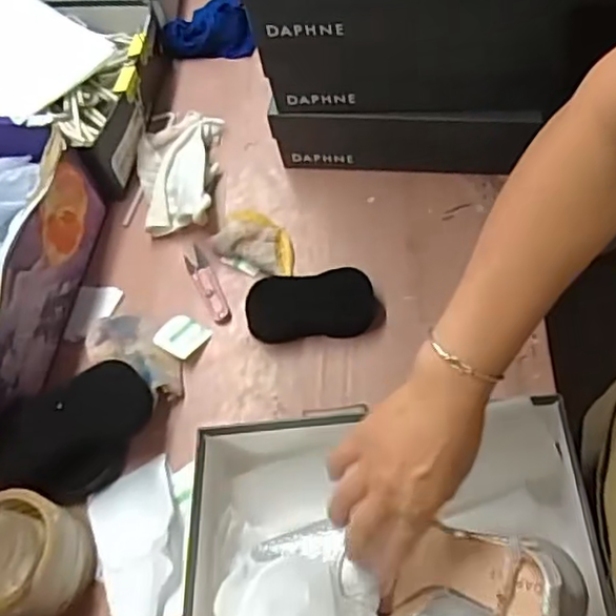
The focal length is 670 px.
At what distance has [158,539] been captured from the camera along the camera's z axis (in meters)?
0.617

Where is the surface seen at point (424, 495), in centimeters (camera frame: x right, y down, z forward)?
(7.9, 12.1, 46.1)

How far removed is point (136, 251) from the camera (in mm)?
769

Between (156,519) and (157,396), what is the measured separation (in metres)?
0.103

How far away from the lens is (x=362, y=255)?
2.386 ft

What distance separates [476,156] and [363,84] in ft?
0.527

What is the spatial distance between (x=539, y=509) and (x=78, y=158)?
0.556 meters

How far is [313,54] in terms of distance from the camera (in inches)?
24.63

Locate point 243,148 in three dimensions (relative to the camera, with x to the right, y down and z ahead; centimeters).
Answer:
(-7.9, -20.0, 82.4)

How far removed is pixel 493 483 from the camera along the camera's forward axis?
57.4 cm

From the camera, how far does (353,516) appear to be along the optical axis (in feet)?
1.624

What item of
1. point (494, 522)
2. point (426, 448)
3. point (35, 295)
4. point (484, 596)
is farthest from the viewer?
point (35, 295)

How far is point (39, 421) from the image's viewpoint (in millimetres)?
615

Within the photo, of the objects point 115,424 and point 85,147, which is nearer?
point 115,424

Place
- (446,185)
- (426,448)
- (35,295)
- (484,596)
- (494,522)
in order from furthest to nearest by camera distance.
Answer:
(446,185), (35,295), (494,522), (484,596), (426,448)

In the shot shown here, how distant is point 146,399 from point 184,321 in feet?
0.312

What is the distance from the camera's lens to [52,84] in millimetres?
818

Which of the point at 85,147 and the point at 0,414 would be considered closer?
the point at 0,414

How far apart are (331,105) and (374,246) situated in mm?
160

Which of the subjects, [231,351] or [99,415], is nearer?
[99,415]

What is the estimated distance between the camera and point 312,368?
681mm

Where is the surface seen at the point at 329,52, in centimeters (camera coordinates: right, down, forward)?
(2.0, -24.8, 61.9)

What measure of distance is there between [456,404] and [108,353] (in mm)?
384
